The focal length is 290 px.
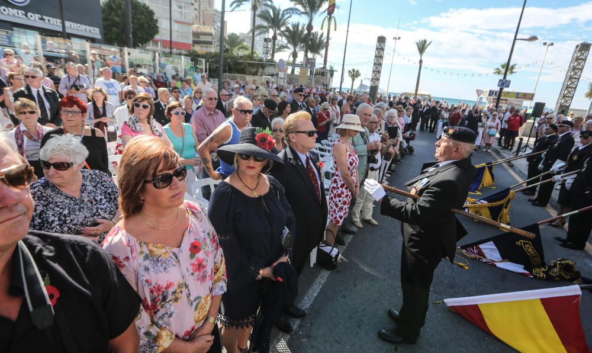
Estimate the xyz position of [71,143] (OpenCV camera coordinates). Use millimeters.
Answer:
(-1609, -236, 2064)

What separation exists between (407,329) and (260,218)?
180cm

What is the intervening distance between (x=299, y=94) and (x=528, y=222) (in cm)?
630

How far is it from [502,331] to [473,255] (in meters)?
1.70

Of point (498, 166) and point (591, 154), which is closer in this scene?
point (591, 154)

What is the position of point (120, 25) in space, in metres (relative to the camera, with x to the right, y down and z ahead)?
(-23.00, -19.82, 37.66)

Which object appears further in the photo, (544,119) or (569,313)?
(544,119)

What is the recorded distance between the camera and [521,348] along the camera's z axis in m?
2.70

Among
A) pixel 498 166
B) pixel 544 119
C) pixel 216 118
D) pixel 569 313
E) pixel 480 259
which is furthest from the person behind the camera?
pixel 544 119

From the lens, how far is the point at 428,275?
8.38 feet

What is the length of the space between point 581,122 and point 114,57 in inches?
691

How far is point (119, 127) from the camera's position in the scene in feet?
18.9

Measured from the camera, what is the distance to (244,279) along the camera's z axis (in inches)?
82.4

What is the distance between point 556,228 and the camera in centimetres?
565

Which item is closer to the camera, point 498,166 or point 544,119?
point 498,166

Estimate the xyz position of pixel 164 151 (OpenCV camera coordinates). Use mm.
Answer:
(-668, -125, 1464)

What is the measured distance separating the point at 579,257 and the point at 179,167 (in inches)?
244

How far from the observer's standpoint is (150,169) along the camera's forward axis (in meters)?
1.43

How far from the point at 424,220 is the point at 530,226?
267cm

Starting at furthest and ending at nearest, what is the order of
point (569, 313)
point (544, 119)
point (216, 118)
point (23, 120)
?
point (544, 119), point (216, 118), point (23, 120), point (569, 313)

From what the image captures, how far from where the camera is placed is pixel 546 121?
35.2 ft

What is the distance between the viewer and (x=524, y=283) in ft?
12.6

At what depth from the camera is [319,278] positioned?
360 centimetres
